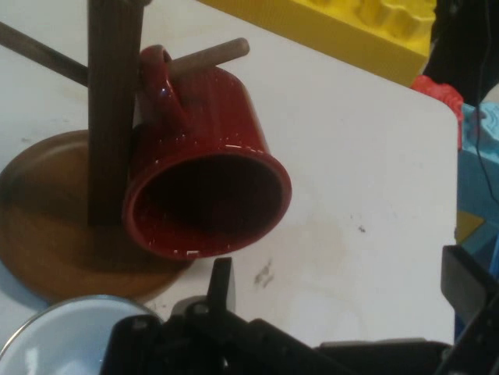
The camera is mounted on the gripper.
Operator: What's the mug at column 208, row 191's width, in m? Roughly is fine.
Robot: Approx. 0.09m
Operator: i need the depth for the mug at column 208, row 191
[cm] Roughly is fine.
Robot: Approx. 33cm
